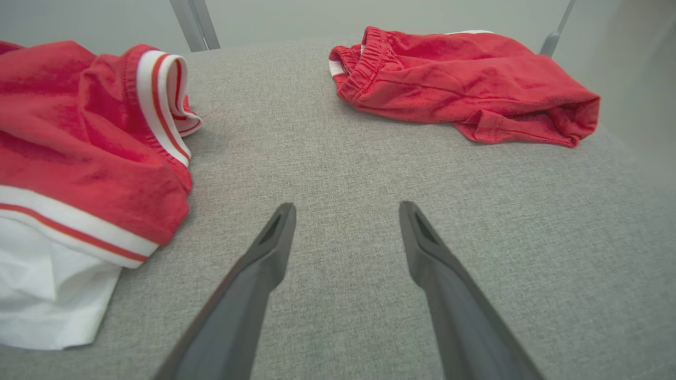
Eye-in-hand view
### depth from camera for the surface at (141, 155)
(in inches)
5.9

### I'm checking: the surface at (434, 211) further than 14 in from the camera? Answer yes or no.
no

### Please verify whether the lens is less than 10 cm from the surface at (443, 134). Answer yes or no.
no

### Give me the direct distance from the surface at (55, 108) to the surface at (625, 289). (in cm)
34.1

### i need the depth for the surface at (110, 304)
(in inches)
5.2

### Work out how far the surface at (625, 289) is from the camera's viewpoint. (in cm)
13.9

